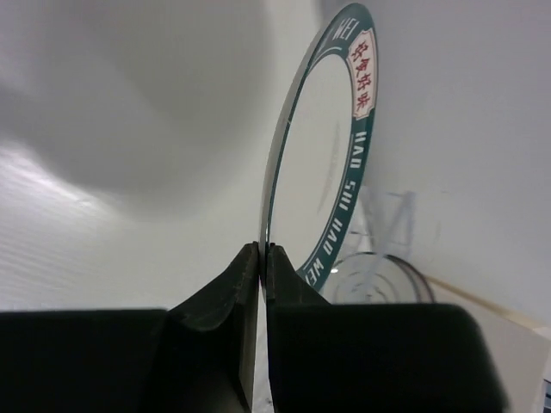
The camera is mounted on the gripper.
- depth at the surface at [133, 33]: 0.167m
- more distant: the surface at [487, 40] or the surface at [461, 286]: the surface at [461, 286]
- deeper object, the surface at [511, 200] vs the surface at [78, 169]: the surface at [511, 200]
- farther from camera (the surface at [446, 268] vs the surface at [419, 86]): the surface at [446, 268]
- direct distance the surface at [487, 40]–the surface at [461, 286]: 0.999m
